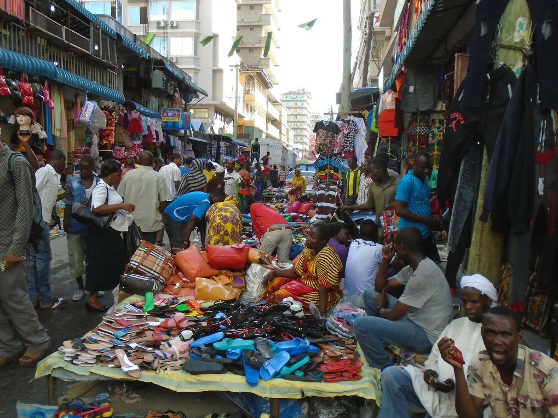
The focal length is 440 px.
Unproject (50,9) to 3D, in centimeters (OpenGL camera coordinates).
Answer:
(-500, 438, -954)

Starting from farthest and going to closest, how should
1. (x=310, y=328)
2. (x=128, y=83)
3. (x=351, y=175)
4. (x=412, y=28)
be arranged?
(x=128, y=83), (x=351, y=175), (x=412, y=28), (x=310, y=328)

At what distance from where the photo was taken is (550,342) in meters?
4.01

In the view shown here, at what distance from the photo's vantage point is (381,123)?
24.6 feet

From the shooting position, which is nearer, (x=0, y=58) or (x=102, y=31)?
(x=0, y=58)

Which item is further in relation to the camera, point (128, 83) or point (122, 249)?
point (128, 83)

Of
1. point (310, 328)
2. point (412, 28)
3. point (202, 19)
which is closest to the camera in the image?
point (310, 328)

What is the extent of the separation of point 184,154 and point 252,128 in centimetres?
2784

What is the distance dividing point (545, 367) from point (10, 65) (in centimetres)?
836

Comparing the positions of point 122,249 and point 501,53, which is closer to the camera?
point 501,53

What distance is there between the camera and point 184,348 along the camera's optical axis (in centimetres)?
350

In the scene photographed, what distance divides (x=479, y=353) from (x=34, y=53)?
10278 mm

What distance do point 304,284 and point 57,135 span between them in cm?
700

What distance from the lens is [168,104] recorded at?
20.9m

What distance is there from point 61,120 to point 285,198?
7445 millimetres

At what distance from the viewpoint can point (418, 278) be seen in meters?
3.14

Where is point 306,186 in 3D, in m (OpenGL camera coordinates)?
(0.99, 0.80, -15.77)

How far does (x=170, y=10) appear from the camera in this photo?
125 feet

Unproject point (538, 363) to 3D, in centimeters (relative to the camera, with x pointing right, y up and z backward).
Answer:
(123, -73, -207)

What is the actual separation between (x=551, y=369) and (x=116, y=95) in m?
12.2

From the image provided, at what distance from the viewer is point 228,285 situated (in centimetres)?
487

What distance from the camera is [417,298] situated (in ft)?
10.3

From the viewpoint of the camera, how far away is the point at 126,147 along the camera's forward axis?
13193mm
